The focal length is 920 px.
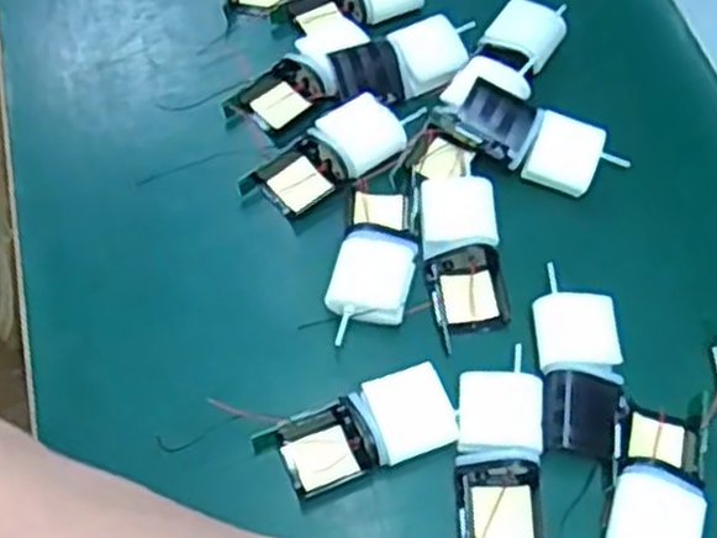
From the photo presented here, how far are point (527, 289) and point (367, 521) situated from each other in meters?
0.14

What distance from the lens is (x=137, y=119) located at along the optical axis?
1.612 ft

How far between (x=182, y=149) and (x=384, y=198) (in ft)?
0.36

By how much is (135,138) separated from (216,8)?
0.341 ft

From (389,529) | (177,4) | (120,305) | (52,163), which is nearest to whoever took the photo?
(389,529)

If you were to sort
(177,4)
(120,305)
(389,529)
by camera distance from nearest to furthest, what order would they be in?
(389,529) < (120,305) < (177,4)

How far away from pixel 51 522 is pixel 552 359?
0.845ft

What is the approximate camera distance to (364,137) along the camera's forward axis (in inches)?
18.99

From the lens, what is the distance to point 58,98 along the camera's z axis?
49.9 centimetres

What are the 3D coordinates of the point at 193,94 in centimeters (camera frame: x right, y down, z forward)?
(-9.0, -9.5, 50.2)

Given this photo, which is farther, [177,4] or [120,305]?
[177,4]

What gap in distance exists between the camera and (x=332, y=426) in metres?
0.41

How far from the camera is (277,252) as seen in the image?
1.519 feet

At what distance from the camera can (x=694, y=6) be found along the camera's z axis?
562 mm

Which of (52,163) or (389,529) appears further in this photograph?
(52,163)

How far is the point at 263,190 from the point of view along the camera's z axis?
477mm

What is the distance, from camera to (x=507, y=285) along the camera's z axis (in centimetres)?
44.9

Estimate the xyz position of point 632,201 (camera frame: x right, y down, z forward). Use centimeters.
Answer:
(14.2, -3.5, 47.5)

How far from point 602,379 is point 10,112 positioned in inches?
13.37

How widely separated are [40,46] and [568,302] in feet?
1.06

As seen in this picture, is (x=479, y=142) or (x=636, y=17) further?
(x=636, y=17)

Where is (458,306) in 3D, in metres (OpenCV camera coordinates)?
(0.049, 0.018, 0.449)

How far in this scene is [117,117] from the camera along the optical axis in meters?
0.49
